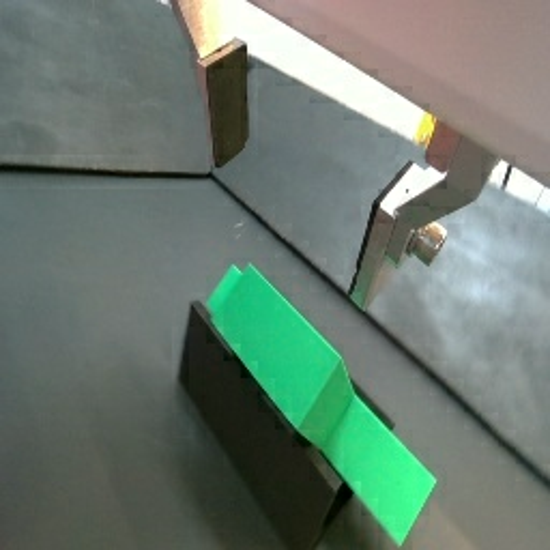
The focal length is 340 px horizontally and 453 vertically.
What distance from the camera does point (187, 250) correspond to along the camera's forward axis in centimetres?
36.7

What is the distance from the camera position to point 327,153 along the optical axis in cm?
49.1

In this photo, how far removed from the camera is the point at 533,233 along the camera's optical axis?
0.37 metres

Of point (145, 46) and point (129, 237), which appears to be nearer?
point (129, 237)

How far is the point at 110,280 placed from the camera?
28.7cm

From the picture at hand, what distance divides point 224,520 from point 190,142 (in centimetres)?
43.5

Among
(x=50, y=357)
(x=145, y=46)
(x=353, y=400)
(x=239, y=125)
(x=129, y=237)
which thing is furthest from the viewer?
(x=145, y=46)

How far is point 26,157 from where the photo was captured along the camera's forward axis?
36.0 cm

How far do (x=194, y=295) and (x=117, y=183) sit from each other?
192 millimetres

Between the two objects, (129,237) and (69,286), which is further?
(129,237)

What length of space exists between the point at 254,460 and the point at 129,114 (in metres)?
0.40

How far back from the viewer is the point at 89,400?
0.20 meters

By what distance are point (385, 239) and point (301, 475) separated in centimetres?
10.2

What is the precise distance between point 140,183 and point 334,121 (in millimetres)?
289

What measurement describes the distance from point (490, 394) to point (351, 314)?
14.7 cm

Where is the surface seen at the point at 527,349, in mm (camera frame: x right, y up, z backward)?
(256, -53, -330)

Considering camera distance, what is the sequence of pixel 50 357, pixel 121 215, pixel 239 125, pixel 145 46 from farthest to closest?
1. pixel 145 46
2. pixel 121 215
3. pixel 50 357
4. pixel 239 125

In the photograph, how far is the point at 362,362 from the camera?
0.33m

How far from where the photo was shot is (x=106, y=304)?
10.44 inches

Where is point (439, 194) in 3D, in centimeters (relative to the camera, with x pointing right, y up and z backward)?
(4.9, 1.8, -9.6)

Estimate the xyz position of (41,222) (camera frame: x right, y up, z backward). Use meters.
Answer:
(-0.212, 0.039, -0.312)

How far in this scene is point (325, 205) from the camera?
1.509ft
